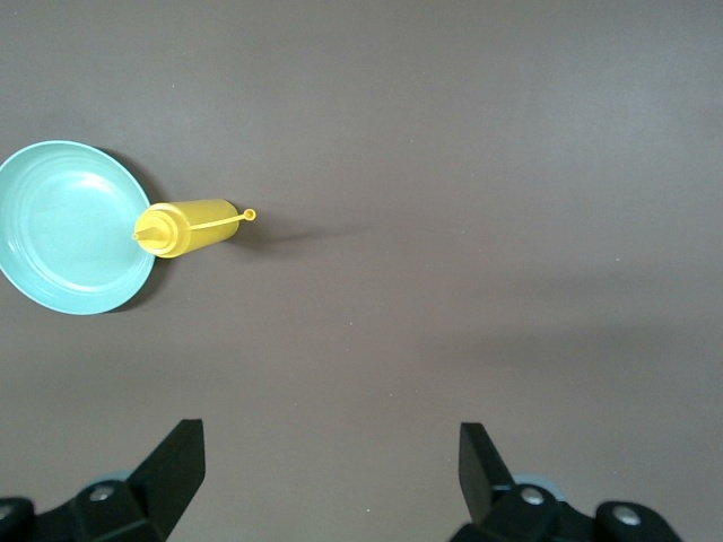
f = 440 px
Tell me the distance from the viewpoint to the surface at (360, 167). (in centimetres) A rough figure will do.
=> Around 49 centimetres.
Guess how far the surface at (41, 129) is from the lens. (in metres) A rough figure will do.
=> 0.50 metres from the camera.
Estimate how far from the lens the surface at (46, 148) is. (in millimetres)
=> Roughly 481 millimetres.
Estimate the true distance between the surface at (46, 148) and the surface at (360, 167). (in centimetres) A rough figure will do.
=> About 35 centimetres.
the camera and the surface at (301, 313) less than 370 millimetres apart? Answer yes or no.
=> no
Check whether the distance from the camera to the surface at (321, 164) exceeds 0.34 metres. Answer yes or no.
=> yes
